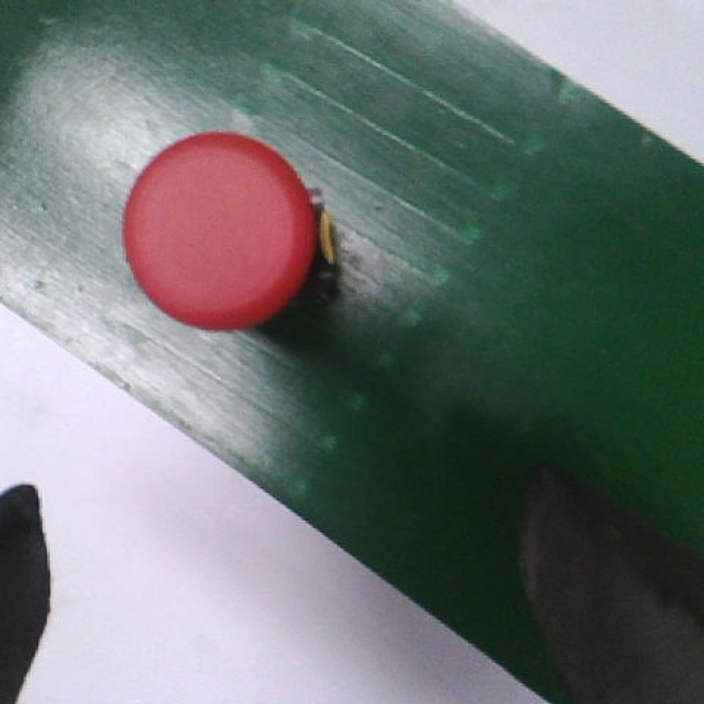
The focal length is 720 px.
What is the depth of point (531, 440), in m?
0.20
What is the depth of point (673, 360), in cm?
19.4
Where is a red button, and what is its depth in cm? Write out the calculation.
Position in the image: (220, 228)
Endpoints: (151, 162), (289, 300)
Span in the image = sqrt((289 - 151)**2 + (300 - 162)**2) = 195 px
Physical span ~ 3.3 cm
Distance = focal length * physical span / span in the image = 720 * 3.3 / 195 = 12.2 cm
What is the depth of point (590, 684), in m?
0.10
